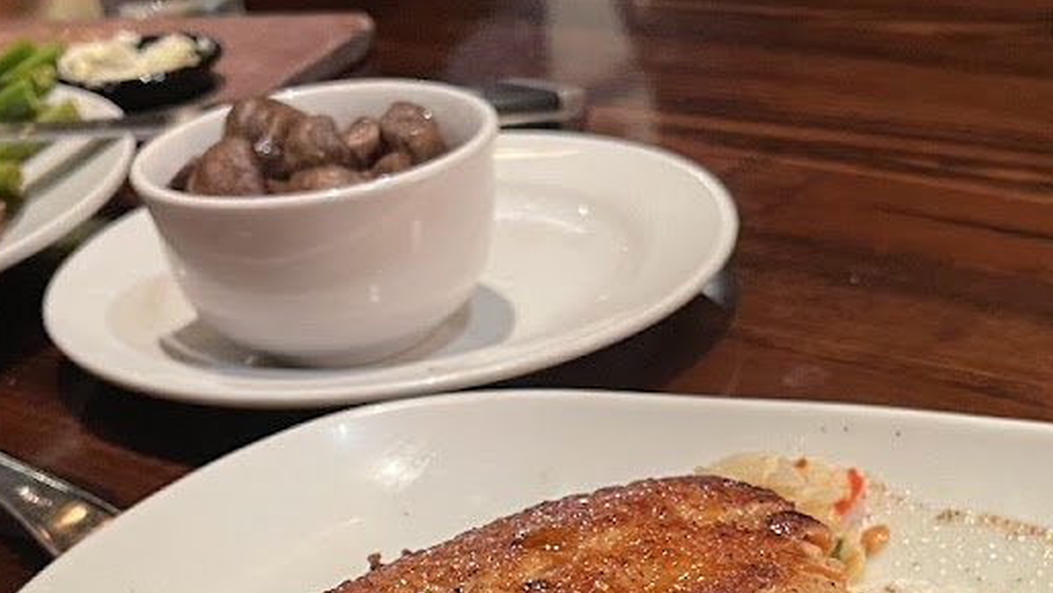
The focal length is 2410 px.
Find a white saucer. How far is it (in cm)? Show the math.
Location: (514, 320)
Edges: (64, 354), (735, 225)
Apparent span = √((735 − 64)² + (354 − 225)²) = 683 px
Real span ≈ 17.0 cm
Depth = focal length × real span / apparent span = 2410 × 17.0 / 683 = 60.0 cm
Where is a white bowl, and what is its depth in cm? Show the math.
Location: (334, 234)
Edges: (170, 262), (493, 205)
Apparent span = √((493 − 170)² + (262 − 205)²) = 328 px
Real span ≈ 7.4 cm
Depth = focal length × real span / apparent span = 2410 × 7.4 / 328 = 54.4 cm
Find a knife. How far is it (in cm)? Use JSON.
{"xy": [144, 125], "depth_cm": 70.0}
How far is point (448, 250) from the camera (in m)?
0.556
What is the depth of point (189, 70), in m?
0.754
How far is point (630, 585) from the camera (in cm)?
42.2
